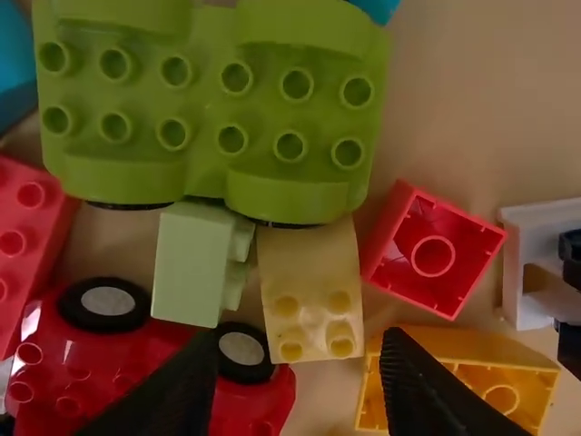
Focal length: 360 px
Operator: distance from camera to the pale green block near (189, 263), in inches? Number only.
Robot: 4.2
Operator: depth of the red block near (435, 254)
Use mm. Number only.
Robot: 116
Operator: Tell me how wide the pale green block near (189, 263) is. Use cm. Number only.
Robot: 2.8
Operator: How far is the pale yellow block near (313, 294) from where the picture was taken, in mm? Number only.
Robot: 118
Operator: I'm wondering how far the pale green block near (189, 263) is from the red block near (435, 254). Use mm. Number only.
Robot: 78
